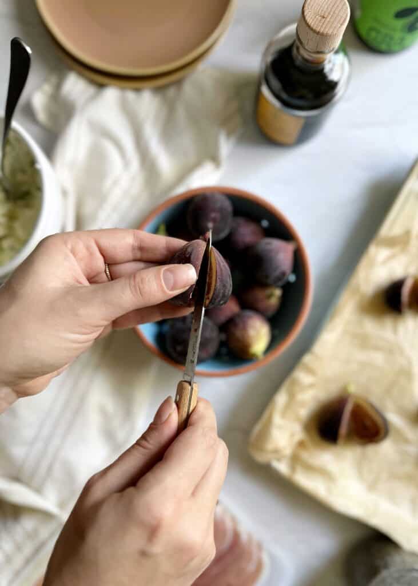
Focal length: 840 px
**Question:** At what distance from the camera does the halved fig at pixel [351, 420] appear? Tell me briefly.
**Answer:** 704mm from the camera.

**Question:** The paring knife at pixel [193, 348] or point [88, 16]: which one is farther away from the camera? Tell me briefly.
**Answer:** Farther: point [88, 16]

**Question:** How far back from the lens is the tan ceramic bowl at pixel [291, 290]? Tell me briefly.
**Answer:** Depth: 708mm.

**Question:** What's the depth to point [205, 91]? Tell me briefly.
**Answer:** It's 737mm away.

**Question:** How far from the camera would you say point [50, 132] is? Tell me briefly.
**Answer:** Its depth is about 749mm.

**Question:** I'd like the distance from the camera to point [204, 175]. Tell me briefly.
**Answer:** It's 730mm away.

